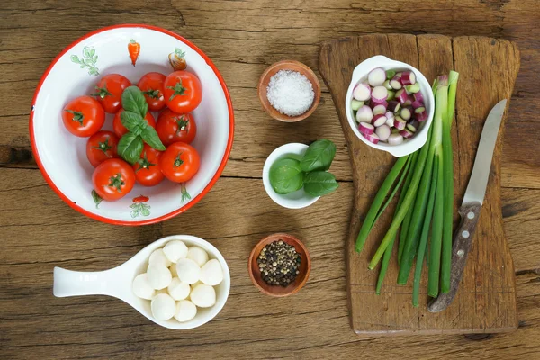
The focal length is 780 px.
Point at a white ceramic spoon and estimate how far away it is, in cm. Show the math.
Location: (126, 276)
Opposite edges: (54, 282), (229, 283)
Size in pixels = √((229 - 54)² + (283 - 282)²) = 175 px
True size ≈ 18.6 cm
Distance from the camera = focal length × true size / size in pixels = 780 × 18.6 / 175 = 82.9 cm
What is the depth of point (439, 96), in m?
0.853
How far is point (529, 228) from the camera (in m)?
0.904
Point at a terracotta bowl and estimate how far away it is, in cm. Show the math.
Location: (299, 277)
Opposite edges: (257, 287), (303, 245)
Size in pixels = √((303 - 257)² + (287 - 245)²) = 62 px
True size ≈ 7.0 cm
Distance from the camera = focal length × true size / size in pixels = 780 × 7.0 / 62 = 88.1 cm
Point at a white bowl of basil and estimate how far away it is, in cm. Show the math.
Location: (300, 174)
Opposite edges: (266, 192), (335, 153)
Size in pixels = √((335 - 266)² + (192 - 153)²) = 79 px
True size ≈ 8.4 cm
Distance from the camera = focal length × true size / size in pixels = 780 × 8.4 / 79 = 82.9 cm
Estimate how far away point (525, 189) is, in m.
0.904
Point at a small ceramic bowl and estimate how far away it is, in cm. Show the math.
Location: (425, 91)
Opposite edges: (367, 59), (416, 149)
Size in pixels = √((416 - 367)² + (149 - 59)²) = 102 px
True size ≈ 10.8 cm
Distance from the camera = focal length × true size / size in pixels = 780 × 10.8 / 102 = 82.6 cm
